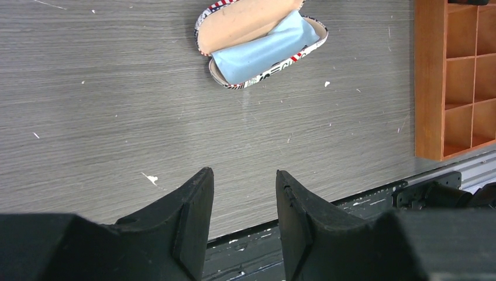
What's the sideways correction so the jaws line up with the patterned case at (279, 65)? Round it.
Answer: 0.04 m to the right.
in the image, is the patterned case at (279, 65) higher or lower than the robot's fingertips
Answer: Higher.
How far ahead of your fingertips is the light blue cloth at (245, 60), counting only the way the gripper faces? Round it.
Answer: Approximately 0.19 m.
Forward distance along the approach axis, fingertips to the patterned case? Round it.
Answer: Approximately 0.17 m.
